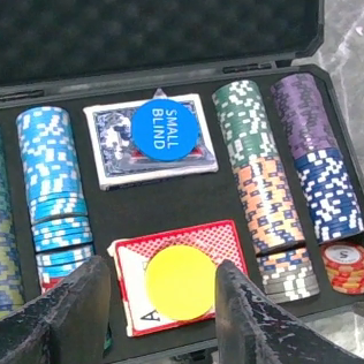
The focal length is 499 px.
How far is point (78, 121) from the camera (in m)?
0.378
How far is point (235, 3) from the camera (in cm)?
41.5
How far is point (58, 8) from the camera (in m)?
0.379
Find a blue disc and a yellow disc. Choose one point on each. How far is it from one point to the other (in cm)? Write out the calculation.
Blue disc: at (164, 128), depth: about 36.3 cm
Yellow disc: at (179, 284), depth: about 33.1 cm
Offset across the image: about 10.9 cm
Depth offset = 36.3 - 33.1 = 3.2 cm
Distance = sqrt(offset across the image^2 + depth offset^2) = sqrt(10.9^2 + 3.2^2) = 11.4 cm
